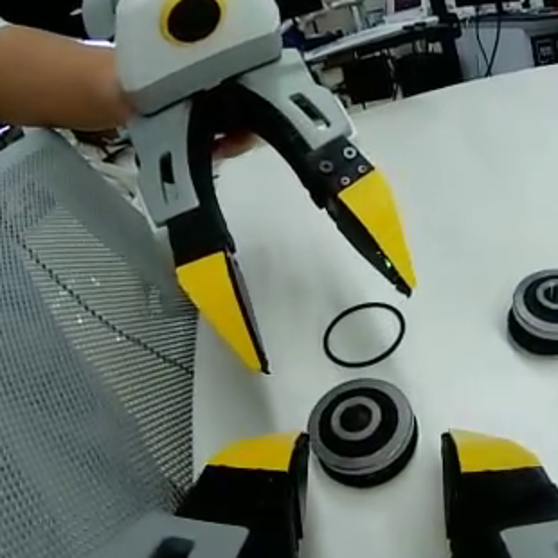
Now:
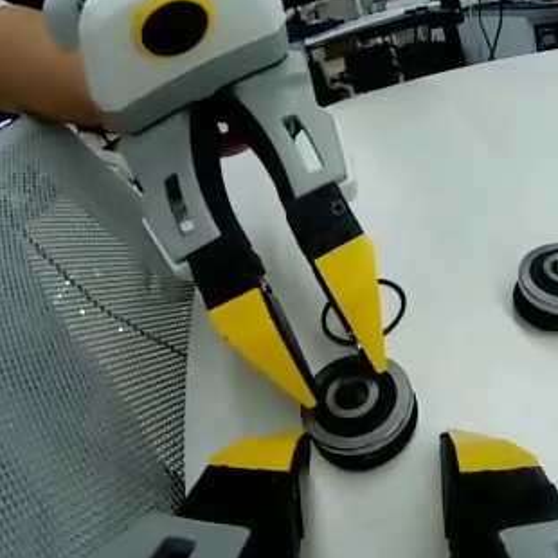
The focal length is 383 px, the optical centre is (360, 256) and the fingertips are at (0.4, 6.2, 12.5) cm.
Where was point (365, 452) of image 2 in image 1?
[368, 471]
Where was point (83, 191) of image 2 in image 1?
[84, 206]
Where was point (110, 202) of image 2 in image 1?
[111, 216]
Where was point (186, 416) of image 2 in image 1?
[193, 433]
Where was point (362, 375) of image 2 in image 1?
[365, 398]
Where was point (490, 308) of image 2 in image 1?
[486, 332]
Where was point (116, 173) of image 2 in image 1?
[115, 187]
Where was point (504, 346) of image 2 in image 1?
[499, 368]
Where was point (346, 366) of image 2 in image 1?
[351, 390]
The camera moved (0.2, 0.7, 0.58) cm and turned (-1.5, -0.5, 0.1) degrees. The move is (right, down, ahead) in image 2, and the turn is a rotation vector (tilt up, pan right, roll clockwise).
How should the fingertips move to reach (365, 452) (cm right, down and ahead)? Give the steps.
Same point in image 1: (368, 471)
Lens distortion: too large to triangulate
Estimated depth ≈ 11.3 cm
Right of the camera ≈ 0.2 cm
Down from the camera ≈ 6.4 cm
Offset = (right, down, depth) - fingertips = (0.2, 6.4, 11.3) - (0.4, 6.2, 12.5) = (-0.2, 0.2, -1.2) cm
Between the fingers? yes
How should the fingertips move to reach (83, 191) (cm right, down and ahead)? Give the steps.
Same point in image 1: (84, 206)
Lens distortion: too large to triangulate
Estimated depth ≈ 21.8 cm
Right of the camera ≈ -19.7 cm
Down from the camera ≈ -4.6 cm
Offset = (right, down, depth) - fingertips = (-19.7, -4.6, 21.8) - (0.4, 6.2, 12.5) = (-20.1, -10.8, 9.3) cm
Between the fingers? no
